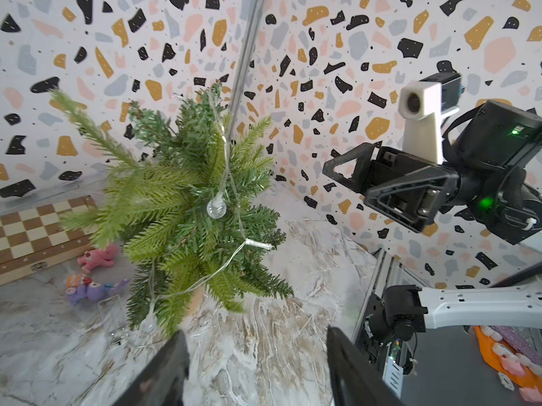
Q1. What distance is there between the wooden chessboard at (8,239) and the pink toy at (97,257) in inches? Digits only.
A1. 5.4

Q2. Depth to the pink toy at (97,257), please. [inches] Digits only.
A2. 16.3

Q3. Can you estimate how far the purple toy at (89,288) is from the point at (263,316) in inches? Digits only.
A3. 13.0

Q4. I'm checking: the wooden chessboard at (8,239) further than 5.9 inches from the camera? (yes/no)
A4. Yes

